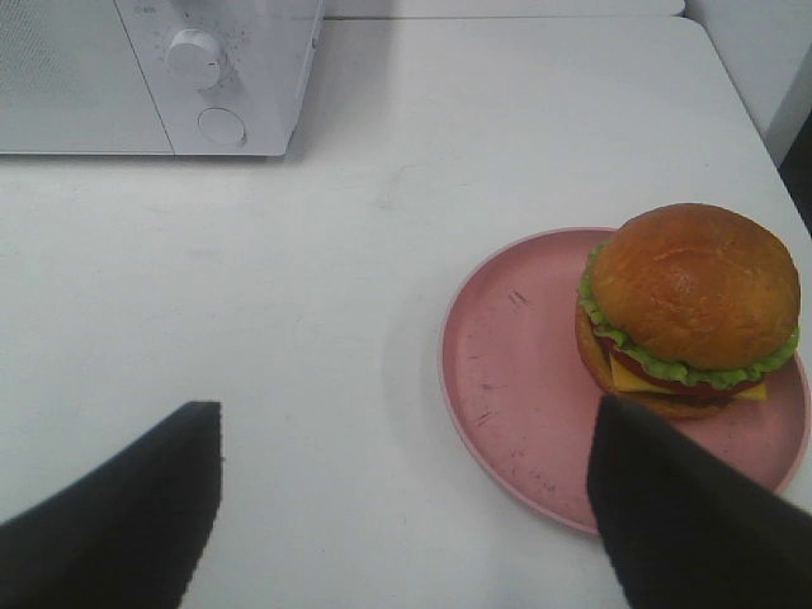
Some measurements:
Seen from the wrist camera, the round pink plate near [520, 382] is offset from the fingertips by 0.076 metres right.
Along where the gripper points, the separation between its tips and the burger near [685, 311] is 0.185 metres.
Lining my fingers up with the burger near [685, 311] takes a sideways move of 0.142 metres right.
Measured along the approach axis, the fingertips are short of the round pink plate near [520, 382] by 0.243 metres.
